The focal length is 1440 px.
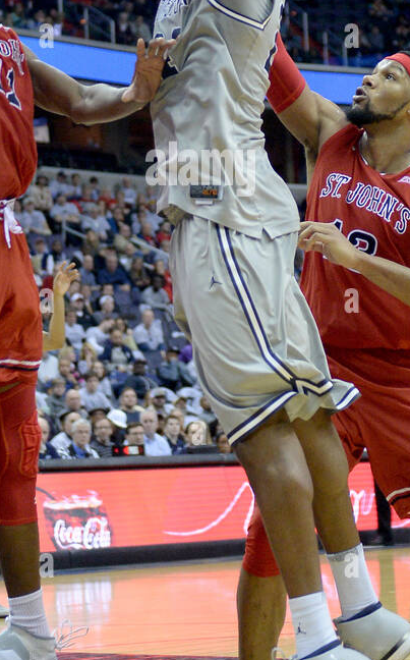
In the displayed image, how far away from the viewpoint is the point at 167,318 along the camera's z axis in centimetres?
2193

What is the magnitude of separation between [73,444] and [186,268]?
1060 cm

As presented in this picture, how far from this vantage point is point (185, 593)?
1121cm

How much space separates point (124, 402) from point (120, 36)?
13.3m

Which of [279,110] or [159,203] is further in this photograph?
[279,110]

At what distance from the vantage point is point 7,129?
4.38m

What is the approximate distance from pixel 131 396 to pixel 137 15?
48.6 feet

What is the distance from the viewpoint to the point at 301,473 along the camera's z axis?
402cm

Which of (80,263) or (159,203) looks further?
(80,263)

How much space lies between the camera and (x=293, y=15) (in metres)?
29.9

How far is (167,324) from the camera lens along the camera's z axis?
21.6m

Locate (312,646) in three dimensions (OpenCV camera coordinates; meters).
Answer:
(0.29, 0.84, 3.92)

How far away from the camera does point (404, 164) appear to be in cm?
516

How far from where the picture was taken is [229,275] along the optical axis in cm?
403

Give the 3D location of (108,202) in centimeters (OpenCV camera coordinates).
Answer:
(-162, -214, 2398)

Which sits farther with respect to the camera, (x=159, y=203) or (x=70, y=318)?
(x=70, y=318)

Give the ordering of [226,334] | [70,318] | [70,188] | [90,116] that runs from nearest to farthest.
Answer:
[226,334] < [90,116] < [70,318] < [70,188]

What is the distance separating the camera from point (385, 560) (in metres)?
14.0

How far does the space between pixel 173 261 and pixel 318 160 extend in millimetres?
1342

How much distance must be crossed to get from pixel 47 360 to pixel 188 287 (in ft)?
45.7

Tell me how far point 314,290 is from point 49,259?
15.8 metres

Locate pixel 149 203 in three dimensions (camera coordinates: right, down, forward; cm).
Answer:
(-97, -219, 2475)

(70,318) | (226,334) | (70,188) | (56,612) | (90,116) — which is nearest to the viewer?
(226,334)
